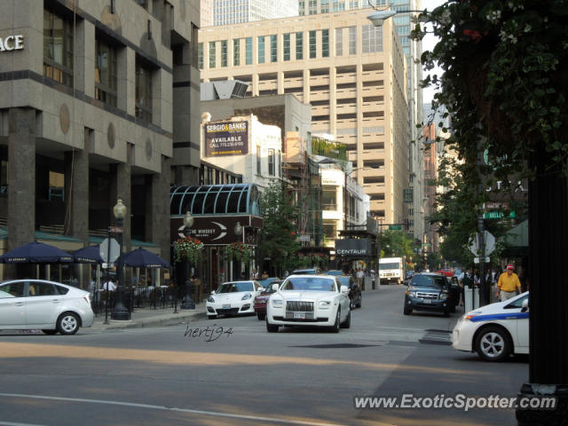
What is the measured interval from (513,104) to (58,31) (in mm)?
35236

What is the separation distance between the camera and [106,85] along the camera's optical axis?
41750mm

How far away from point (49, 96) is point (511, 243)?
838 inches

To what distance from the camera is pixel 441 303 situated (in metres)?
29.7

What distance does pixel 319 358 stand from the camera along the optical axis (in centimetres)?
1366

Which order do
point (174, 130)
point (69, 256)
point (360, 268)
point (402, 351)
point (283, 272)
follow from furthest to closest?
point (360, 268) > point (283, 272) > point (174, 130) > point (69, 256) > point (402, 351)

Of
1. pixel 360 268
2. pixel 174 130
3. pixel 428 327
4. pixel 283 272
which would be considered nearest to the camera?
pixel 428 327

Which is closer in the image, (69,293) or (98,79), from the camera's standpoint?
(69,293)

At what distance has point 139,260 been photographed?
3378 cm

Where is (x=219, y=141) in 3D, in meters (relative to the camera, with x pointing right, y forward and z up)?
(-5.59, 66.44, 6.21)

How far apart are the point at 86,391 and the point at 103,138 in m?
31.7

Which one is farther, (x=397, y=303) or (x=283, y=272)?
(x=283, y=272)

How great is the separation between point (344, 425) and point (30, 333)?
1654cm

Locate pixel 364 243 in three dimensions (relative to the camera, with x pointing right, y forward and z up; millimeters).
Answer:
(6811, 64812, -2596)

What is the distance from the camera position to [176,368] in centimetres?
1222

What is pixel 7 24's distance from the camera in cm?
3328

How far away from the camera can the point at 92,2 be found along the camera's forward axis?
1548 inches

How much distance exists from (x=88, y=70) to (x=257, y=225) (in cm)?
1589

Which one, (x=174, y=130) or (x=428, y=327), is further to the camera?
(x=174, y=130)

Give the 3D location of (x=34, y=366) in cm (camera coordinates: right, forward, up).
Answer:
(-409, 1251, -252)

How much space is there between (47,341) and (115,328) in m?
6.55

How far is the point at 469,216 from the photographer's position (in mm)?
6504

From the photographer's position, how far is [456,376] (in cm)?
1163
